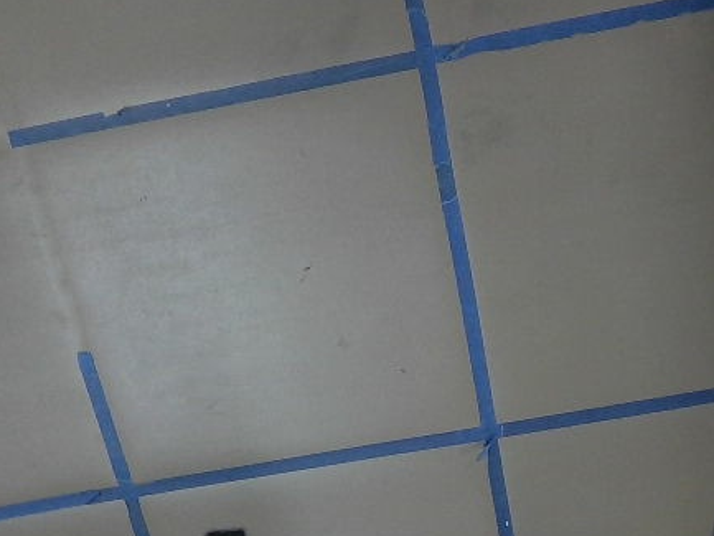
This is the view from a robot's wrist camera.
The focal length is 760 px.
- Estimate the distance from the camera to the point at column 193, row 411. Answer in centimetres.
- roughly 51.0 cm
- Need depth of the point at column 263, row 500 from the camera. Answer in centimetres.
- roughly 52.4 cm
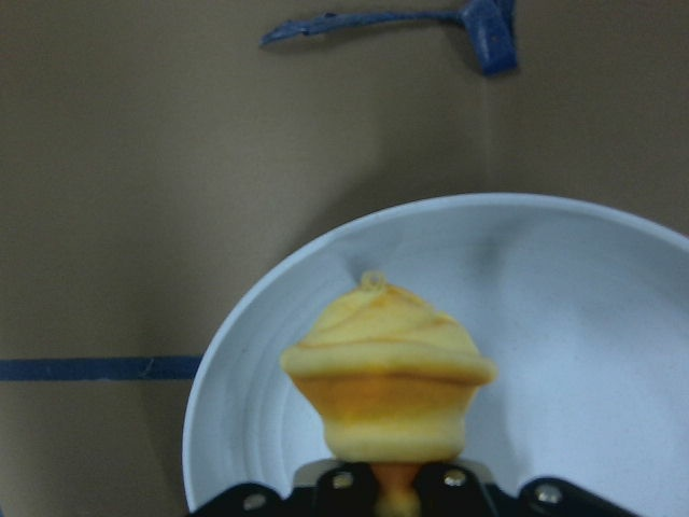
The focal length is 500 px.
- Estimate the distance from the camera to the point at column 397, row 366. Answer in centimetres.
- roughly 10.5 cm
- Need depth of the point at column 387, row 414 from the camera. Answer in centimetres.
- roughly 10.5 cm
